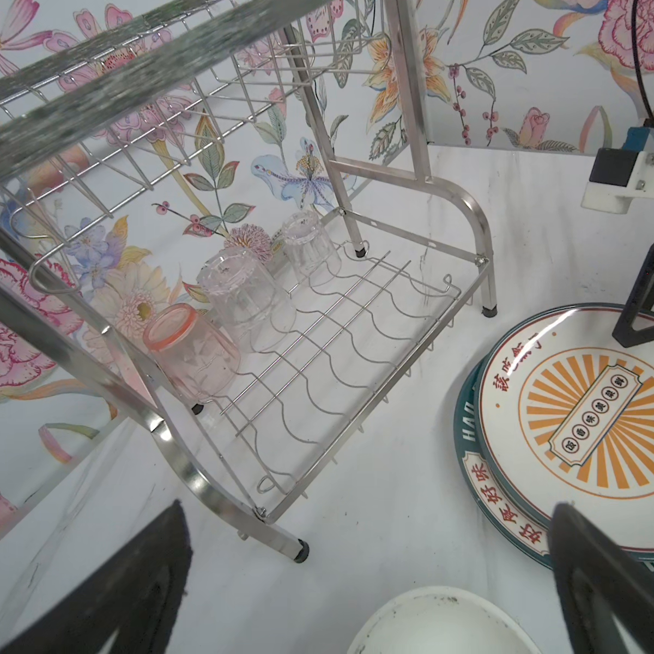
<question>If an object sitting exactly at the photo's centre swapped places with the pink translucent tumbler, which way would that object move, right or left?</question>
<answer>left</answer>
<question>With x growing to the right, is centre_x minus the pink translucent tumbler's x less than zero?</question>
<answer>no</answer>
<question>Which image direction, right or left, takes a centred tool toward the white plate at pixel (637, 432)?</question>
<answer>right</answer>
